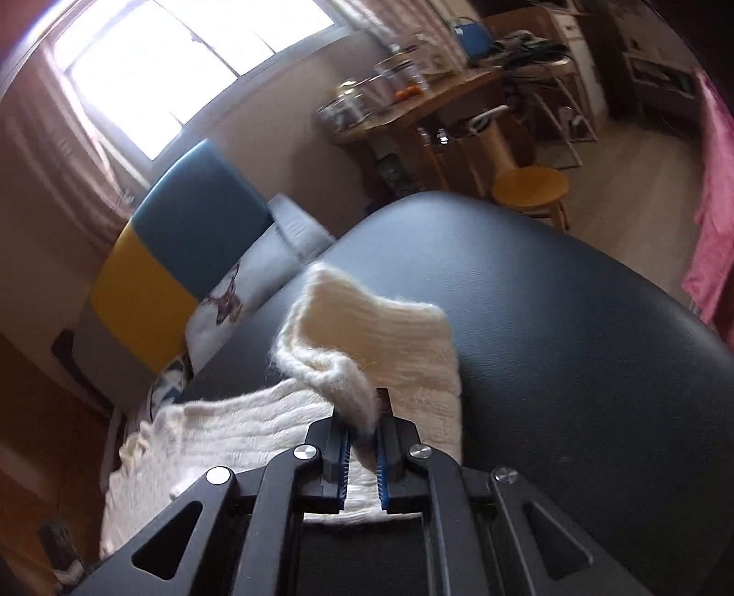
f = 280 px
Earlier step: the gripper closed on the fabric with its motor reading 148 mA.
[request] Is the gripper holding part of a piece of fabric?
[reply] Yes, it is.
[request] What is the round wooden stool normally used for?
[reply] Sitting on
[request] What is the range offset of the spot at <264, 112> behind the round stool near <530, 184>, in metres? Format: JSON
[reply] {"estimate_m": 0.193}
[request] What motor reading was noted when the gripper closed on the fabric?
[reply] 148 mA
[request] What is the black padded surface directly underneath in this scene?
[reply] The black padded surface is under the cream knitted fabric.
